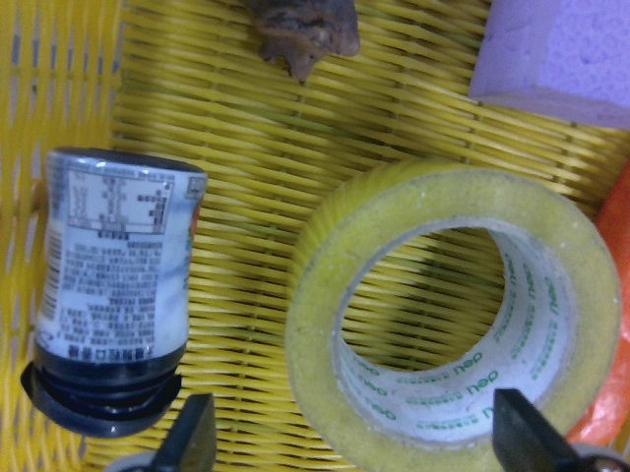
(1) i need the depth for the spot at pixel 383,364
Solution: Its depth is about 8.1 in.
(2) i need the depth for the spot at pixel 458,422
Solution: Its depth is about 6.5 in.
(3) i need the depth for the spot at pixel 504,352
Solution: Its depth is about 7.3 in.
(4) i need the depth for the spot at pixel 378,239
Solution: Its depth is about 5.4 in.
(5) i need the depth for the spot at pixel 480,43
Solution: Its depth is about 6.9 in.
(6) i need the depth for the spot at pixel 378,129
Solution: Its depth is about 7.2 in.
